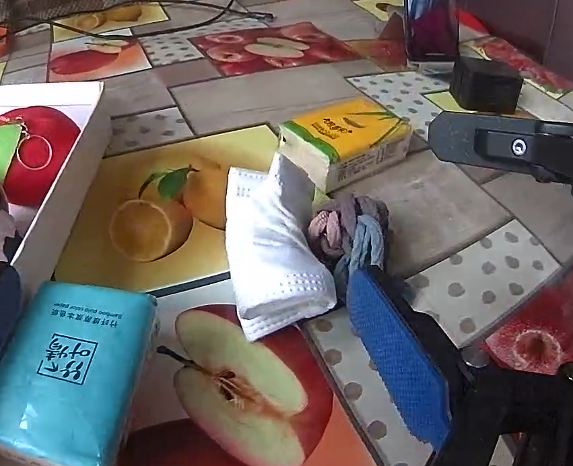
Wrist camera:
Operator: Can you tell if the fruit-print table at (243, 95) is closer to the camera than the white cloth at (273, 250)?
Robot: nope
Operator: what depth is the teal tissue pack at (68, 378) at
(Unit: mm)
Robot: 116 millimeters, roughly.
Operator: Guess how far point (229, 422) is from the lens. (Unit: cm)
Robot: Looks like 14 centimeters.
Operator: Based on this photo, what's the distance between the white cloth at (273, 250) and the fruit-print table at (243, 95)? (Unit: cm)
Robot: Best guess: 20 centimeters.
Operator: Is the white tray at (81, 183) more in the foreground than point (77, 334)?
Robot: nope
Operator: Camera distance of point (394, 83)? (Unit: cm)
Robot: The camera is 37 centimeters from point (394, 83).
